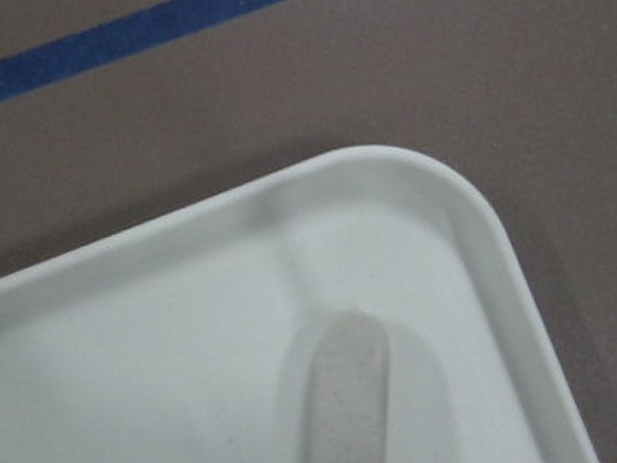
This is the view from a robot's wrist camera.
Q: how far away is the spot at (176, 125) from the camera in this shot
Answer in cm.
A: 16.9
Q: Need depth of the spot at (427, 112) from the camera. Answer in cm.
A: 17.3
Q: please estimate depth for the spot at (74, 134)
Answer in cm.
A: 16.8
Q: Give the 3D distance separating the spot at (510, 390) and the spot at (176, 125). Answer in cm.
A: 10.6
